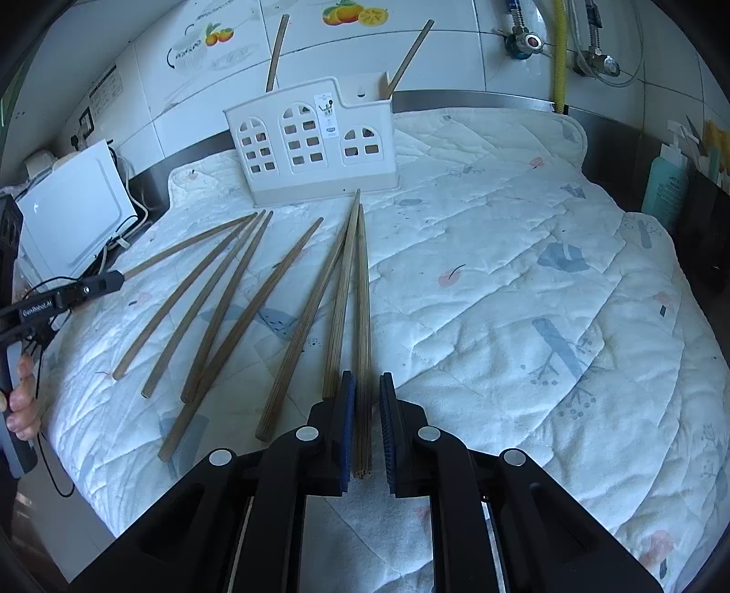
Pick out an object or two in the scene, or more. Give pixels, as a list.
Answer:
- teal bottle [664,183]
- white appliance [73,215]

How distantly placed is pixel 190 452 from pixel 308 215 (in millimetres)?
243

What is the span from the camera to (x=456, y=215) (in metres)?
0.24

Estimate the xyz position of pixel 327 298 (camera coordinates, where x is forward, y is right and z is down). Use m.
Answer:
(0.179, -0.023, -0.008)

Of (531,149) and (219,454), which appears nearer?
(219,454)

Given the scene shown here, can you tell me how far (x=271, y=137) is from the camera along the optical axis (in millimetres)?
261

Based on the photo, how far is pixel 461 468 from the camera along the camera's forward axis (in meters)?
0.06

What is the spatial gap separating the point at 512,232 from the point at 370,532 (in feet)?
0.75

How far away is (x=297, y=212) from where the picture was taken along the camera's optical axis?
0.960 ft

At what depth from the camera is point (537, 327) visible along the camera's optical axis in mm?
135

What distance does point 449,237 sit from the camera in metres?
0.21

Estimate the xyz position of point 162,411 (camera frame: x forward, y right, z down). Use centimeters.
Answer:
(13.3, -12.5, 6.3)

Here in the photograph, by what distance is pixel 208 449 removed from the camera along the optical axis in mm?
114

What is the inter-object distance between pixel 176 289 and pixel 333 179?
204 mm

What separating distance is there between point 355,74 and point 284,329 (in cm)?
41.0

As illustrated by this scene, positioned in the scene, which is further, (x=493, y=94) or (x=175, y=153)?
(x=175, y=153)

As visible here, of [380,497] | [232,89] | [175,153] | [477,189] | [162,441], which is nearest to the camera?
[380,497]

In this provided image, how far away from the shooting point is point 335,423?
0.08 metres
